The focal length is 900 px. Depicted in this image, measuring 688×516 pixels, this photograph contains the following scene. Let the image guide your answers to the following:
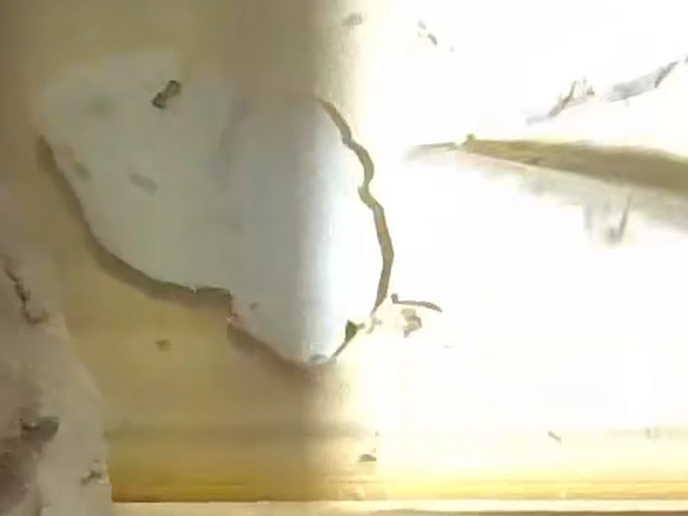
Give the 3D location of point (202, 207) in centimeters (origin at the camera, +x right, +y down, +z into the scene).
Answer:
(-6.7, -2.3, 41.5)

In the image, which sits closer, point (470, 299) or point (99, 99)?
point (99, 99)

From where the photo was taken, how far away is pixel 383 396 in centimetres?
43.8

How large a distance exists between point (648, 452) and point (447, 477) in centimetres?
9.5

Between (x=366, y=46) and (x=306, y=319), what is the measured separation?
0.429 feet

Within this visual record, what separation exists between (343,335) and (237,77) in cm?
13.1

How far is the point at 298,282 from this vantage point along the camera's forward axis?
42.2cm

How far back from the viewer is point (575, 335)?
17.57 inches

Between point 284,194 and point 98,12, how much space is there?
0.444ft

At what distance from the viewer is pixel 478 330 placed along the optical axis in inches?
17.53

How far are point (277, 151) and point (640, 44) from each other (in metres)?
0.177

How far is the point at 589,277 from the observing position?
1.450 feet

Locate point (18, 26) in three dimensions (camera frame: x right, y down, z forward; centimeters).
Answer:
(-16.0, -11.3, 42.6)

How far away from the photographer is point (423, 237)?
0.438 m

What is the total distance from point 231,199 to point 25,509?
164 millimetres

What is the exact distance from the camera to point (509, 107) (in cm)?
43.3

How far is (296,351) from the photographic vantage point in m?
0.420

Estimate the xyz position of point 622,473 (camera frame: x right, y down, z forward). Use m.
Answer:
(0.132, 0.103, 0.445)

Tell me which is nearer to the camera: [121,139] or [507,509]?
[121,139]

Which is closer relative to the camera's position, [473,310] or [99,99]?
[99,99]

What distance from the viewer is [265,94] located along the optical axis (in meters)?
0.420
